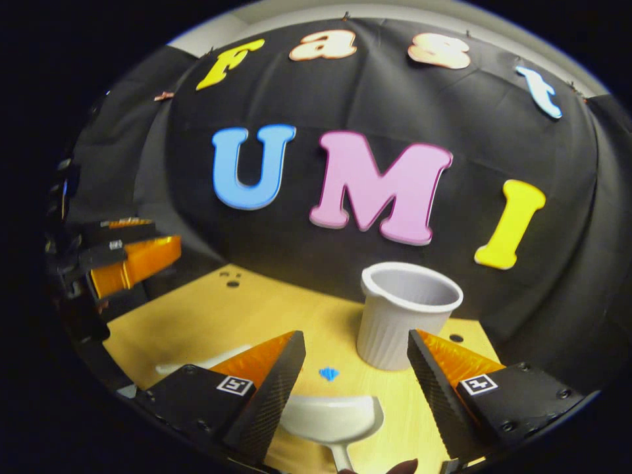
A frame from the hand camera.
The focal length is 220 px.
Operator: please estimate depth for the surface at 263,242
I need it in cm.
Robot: around 73.2 centimetres
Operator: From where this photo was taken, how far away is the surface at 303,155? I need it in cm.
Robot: around 56.7 centimetres
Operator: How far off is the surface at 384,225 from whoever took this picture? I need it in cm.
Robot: around 55.0 centimetres
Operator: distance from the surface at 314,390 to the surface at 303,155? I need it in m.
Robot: around 0.660 metres
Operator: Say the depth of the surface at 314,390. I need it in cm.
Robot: around 32.2 centimetres
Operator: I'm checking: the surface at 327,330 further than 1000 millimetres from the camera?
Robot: no
